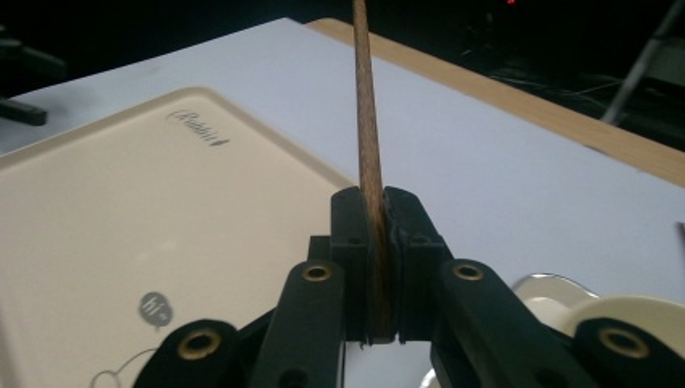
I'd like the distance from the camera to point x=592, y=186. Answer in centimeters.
32.5 cm.
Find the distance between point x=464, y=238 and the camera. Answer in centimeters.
28.6 cm.
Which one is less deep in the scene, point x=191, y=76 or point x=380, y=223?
Point x=380, y=223.
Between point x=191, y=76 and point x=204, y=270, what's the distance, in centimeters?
34.1 cm.
